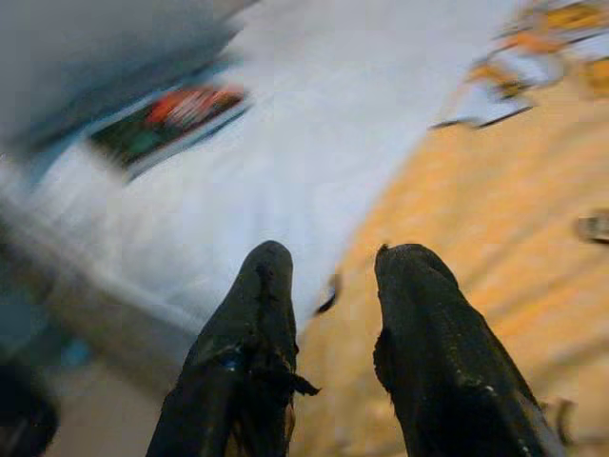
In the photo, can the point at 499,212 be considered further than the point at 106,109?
No

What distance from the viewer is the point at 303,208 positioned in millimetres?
364

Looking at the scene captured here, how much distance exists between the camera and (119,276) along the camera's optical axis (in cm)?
42.3

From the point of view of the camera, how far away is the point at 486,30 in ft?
1.842

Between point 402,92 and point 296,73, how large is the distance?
0.167 meters

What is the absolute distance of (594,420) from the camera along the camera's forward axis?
0.678ft

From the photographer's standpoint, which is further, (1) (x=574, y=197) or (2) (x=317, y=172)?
(2) (x=317, y=172)

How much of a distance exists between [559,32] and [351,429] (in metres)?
0.536

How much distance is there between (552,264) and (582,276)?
1.8cm

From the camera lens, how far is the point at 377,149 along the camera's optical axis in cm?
40.1

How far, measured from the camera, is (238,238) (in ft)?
1.204

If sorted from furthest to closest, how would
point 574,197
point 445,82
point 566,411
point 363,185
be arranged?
point 445,82
point 363,185
point 574,197
point 566,411

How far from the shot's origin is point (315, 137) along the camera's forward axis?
434mm

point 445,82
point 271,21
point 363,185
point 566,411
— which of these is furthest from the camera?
point 271,21

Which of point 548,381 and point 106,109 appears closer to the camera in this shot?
point 548,381

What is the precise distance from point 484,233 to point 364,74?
1.076 ft

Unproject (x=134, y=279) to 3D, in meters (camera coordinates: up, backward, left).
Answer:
(-0.057, -0.414, 0.178)

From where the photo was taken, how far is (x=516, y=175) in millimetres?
319

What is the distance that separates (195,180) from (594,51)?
0.476 metres

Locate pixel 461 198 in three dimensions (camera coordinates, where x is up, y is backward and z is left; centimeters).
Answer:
(2.2, -31.1, -12.9)

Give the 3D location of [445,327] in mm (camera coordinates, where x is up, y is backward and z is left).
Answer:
(-17, -66, -25)

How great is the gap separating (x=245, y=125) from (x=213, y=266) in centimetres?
19.6

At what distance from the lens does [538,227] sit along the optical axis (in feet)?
0.914
